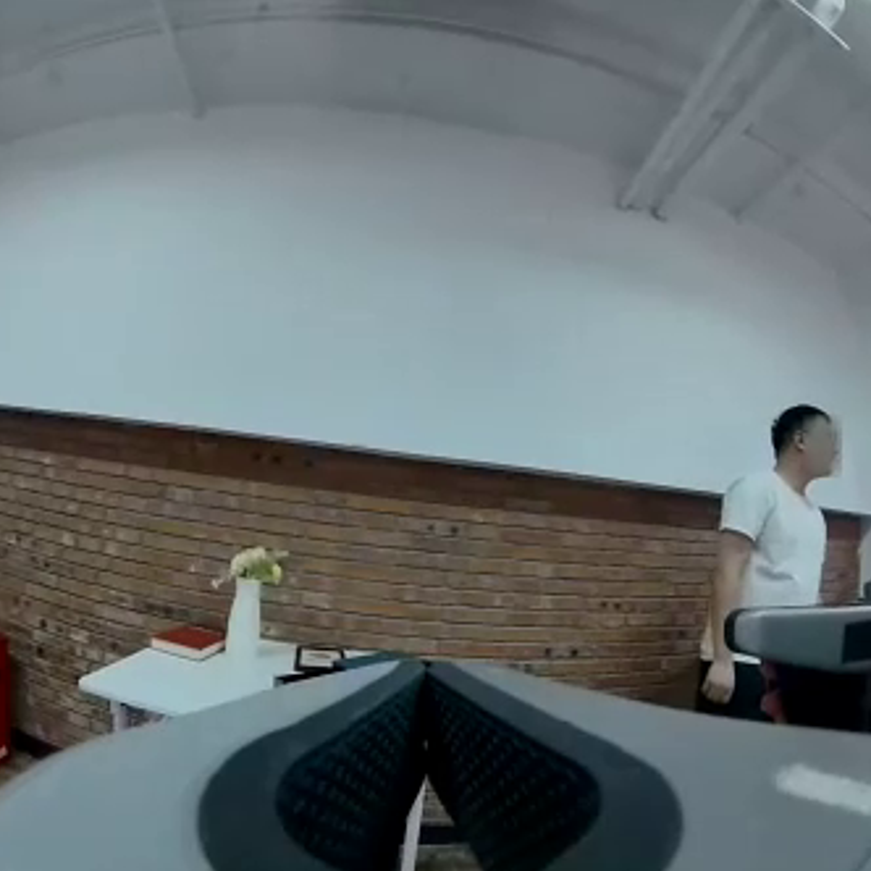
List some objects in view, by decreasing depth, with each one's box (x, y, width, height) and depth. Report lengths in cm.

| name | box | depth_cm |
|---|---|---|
| white vase | [226, 577, 36, 84] | 102.3 |
| red book | [150, 627, 76, 34] | 98.0 |

